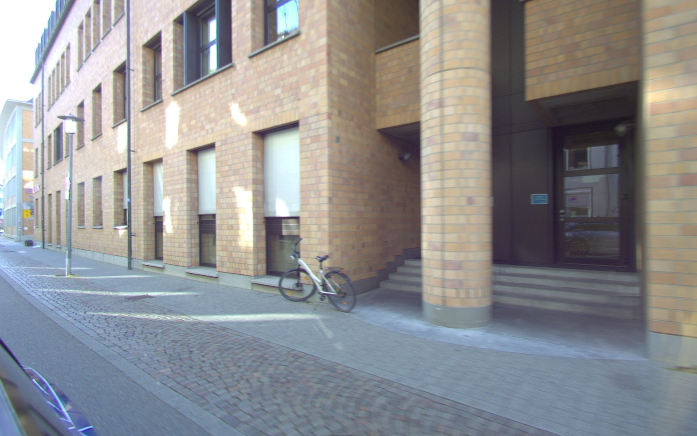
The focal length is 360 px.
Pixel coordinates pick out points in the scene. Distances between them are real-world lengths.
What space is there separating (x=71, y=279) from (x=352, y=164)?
9.28m

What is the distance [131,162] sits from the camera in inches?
492

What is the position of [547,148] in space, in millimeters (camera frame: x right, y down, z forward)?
(4413, -1426, 7795)

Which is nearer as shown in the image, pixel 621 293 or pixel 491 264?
pixel 491 264

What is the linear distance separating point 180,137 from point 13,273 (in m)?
7.55

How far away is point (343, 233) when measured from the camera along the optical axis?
22.8 feet

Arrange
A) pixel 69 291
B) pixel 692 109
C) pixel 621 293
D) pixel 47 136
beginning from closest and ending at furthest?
pixel 692 109 < pixel 621 293 < pixel 69 291 < pixel 47 136

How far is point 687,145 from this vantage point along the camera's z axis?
3.65 metres

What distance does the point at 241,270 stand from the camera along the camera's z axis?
26.9 feet

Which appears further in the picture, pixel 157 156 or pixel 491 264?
pixel 157 156

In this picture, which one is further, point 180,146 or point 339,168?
point 180,146

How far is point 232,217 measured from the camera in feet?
27.7

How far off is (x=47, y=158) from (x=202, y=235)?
21.9m

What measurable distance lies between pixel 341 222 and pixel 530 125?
4817mm

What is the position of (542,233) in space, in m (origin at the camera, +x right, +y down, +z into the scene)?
(4.34, 0.35, 7.86)

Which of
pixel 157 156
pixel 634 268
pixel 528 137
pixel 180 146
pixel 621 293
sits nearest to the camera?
pixel 621 293

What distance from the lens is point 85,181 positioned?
16732 mm

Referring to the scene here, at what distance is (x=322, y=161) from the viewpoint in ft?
21.8

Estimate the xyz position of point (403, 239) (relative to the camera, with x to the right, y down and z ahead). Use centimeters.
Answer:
(146, 53, 875)

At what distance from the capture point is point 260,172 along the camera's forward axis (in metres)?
8.20

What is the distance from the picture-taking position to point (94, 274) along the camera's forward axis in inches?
454

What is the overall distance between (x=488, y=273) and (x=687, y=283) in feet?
6.55

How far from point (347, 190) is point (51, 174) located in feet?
80.9
